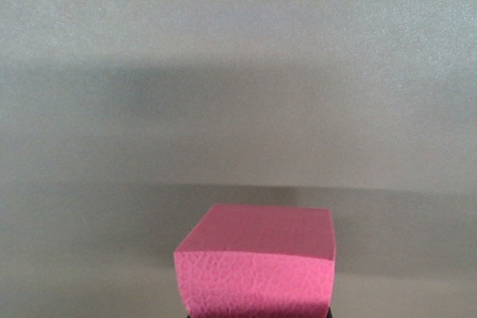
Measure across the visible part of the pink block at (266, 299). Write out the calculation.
Actual size ≈ 5.3 cm
Opposite edges: (182, 294), (329, 303)
Size in the image = √((329 − 182)² + (303 − 294)²) = 147 px
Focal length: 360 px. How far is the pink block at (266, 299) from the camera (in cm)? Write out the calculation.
Depth = focal length × actual size ÷ size in the image = 360 × 5.3 ÷ 147 = 13.0 cm
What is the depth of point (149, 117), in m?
0.219
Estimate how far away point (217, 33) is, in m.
0.201
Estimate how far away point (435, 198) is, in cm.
22.7
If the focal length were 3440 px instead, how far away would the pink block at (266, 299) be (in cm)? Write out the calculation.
Depth = focal length × actual size ÷ size in the image = 3440 × 5.3 ÷ 147 = 124.0 cm
